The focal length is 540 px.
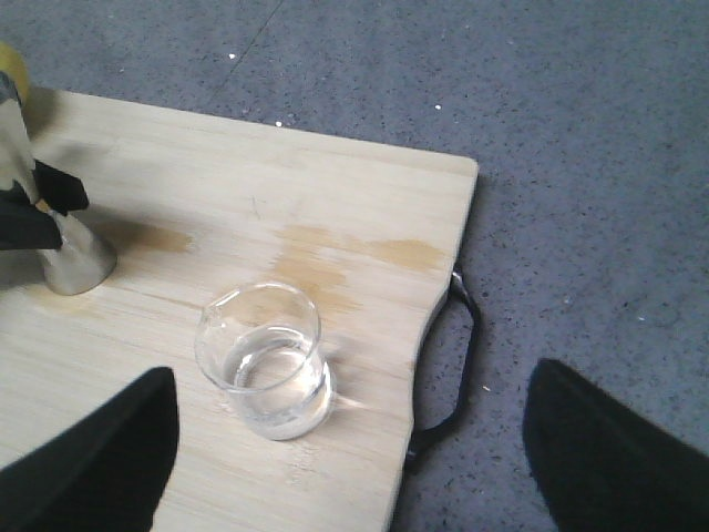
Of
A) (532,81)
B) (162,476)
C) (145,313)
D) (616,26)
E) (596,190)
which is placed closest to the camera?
(162,476)

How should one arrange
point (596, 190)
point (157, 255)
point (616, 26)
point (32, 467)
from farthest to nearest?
1. point (616, 26)
2. point (596, 190)
3. point (157, 255)
4. point (32, 467)

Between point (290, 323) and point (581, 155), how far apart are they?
0.24 metres

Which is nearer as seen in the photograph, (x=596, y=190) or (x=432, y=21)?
(x=596, y=190)

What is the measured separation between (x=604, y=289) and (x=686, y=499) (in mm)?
254

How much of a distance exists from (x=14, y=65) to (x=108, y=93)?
0.251ft

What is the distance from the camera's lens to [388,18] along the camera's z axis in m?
0.48

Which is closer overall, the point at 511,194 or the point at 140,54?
the point at 511,194

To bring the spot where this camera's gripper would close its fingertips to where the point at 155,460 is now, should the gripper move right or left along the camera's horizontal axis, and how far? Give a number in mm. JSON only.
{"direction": "left", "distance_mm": 39}

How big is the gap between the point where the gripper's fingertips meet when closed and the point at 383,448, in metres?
0.14

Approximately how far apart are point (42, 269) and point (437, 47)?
336mm

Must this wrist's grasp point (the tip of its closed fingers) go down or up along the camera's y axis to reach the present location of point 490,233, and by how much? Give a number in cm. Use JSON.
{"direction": "up", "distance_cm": 4.5}

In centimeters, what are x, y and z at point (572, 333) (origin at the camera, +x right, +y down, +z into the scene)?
(11.3, 4.2, 28.8)

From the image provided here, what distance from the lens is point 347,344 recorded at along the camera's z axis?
273 millimetres

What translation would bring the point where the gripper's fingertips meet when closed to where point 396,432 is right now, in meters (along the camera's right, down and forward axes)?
(0.016, 0.048, 0.127)

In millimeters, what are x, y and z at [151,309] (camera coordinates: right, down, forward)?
(-112, 30, 294)

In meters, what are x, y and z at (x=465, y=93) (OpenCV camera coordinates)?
(0.081, -0.122, 0.414)

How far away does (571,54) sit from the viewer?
0.43m

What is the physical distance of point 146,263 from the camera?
1.031 feet

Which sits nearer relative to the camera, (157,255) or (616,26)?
(157,255)

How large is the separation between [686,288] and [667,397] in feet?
0.22

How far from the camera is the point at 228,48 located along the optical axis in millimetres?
473

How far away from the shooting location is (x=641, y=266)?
310 millimetres

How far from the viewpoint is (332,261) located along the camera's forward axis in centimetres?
30.4

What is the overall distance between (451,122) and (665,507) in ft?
1.15

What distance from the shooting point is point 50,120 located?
0.40 m

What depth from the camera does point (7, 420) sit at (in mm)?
262
